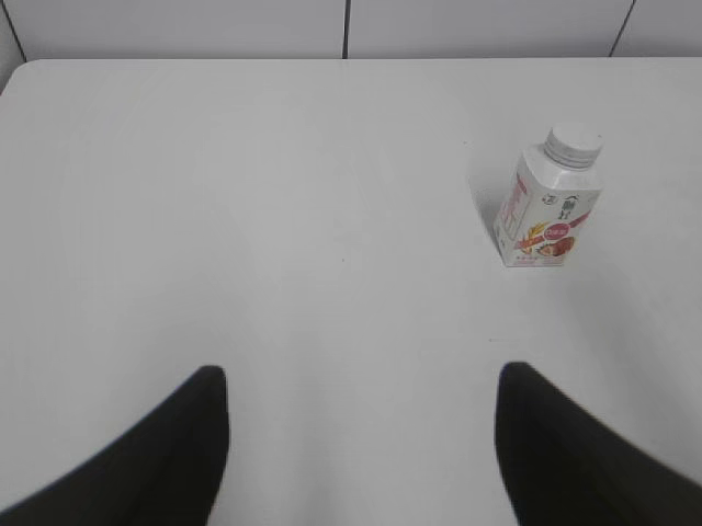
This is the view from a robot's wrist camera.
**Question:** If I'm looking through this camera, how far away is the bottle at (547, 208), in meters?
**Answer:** That's 0.378 meters.

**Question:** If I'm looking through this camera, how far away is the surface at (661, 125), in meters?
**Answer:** That's 0.575 meters.

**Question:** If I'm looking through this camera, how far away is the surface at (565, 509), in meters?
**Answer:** That's 0.071 meters.

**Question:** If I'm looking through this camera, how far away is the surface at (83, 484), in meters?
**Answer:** That's 0.075 meters.

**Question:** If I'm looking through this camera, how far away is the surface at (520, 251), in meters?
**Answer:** That's 0.411 meters.

